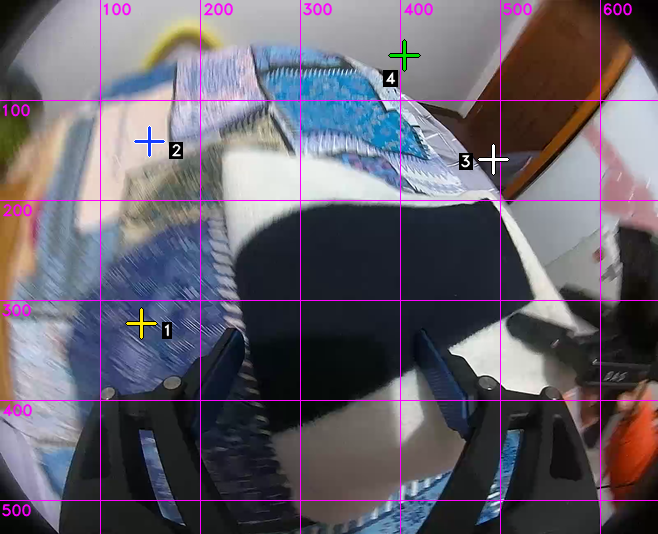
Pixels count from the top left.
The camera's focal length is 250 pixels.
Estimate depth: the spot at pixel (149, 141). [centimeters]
Approx. 29.4 cm.
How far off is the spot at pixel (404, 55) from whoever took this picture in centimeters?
Approx. 115.4 cm.
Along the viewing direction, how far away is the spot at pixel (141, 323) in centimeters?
Approx. 14.9 cm.
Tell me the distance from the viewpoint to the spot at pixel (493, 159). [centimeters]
Approx. 139.6 cm.
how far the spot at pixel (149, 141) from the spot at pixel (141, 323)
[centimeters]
Approx. 32.1 cm.
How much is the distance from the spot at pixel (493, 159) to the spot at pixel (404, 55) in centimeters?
Approx. 93.8 cm.
